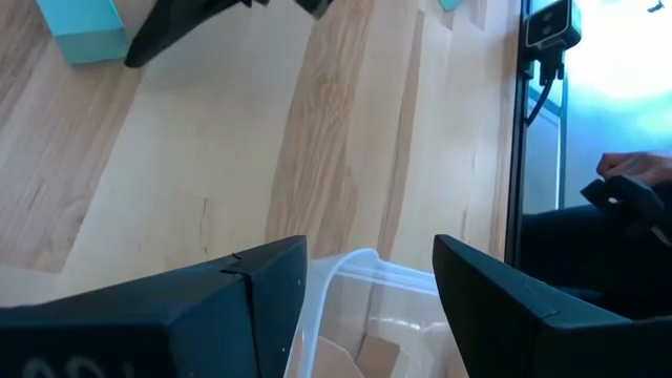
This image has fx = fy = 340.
Q: how far to the teal block near x=85, y=22 from the fingertips
(in centimeters) Just the number.
A: 17.3
